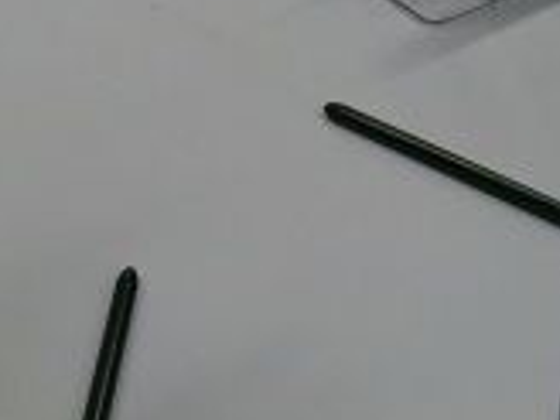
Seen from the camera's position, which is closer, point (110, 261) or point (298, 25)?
point (110, 261)

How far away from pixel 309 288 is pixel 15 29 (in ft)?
0.61

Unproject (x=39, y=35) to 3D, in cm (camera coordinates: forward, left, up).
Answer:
(32.6, 10.9, 7.9)

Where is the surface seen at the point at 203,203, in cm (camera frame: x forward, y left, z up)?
(26.9, 2.9, 0.2)

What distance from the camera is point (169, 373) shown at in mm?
218

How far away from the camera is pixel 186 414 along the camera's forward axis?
0.21 metres

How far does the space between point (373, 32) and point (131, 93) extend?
0.399 ft

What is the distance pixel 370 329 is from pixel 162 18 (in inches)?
7.33

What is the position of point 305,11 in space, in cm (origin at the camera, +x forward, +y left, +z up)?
(36.5, -1.0, 9.3)

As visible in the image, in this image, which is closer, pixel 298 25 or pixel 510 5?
pixel 298 25

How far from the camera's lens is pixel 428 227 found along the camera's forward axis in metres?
0.28

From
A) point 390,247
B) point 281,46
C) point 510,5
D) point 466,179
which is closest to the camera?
point 390,247

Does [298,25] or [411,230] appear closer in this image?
[411,230]

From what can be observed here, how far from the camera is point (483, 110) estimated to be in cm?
32.9

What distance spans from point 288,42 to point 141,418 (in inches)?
7.86

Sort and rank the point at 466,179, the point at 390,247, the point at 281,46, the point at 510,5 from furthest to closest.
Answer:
the point at 510,5 > the point at 281,46 > the point at 466,179 > the point at 390,247

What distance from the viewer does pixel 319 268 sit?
0.26 m

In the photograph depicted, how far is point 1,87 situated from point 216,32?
4.00 inches

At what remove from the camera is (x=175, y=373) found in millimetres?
218

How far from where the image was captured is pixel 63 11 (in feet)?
1.12

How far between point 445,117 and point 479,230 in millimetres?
63

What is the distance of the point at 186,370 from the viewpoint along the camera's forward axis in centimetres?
21.9

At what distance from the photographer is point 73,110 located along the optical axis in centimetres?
29.4
